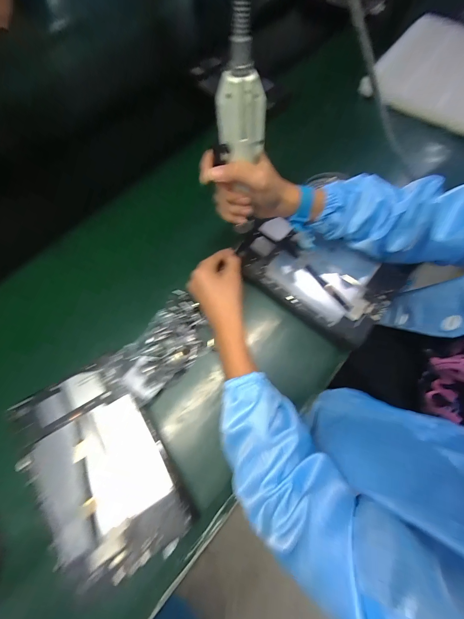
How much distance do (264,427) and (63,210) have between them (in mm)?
905

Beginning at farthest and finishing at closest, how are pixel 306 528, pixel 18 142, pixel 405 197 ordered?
pixel 18 142, pixel 405 197, pixel 306 528

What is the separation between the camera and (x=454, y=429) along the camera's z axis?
0.630ft

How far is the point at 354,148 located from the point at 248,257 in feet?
2.456

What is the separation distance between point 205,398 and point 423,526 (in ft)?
0.855

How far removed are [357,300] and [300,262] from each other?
0.106 meters

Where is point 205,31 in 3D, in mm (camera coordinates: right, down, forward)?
(-99, -1029, 974)

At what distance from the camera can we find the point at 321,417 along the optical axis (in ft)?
1.250

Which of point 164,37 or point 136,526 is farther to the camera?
point 164,37

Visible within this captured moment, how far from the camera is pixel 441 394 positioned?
0.271 m

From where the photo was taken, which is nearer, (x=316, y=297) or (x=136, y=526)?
(x=136, y=526)

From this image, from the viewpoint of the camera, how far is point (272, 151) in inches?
36.36

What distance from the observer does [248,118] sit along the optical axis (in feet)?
0.827

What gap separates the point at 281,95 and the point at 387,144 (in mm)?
430

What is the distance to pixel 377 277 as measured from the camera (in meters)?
0.433

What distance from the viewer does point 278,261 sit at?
425mm

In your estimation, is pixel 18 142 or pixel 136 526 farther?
pixel 18 142

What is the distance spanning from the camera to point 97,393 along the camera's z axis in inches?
13.97

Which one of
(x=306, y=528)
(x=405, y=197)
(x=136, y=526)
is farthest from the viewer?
(x=405, y=197)

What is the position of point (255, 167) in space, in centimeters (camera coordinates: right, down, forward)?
(2.5, -15.7, 29.0)

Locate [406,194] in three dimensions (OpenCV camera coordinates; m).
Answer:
(0.239, -0.158, 0.360)

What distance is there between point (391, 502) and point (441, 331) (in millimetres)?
206

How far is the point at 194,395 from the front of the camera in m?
0.383
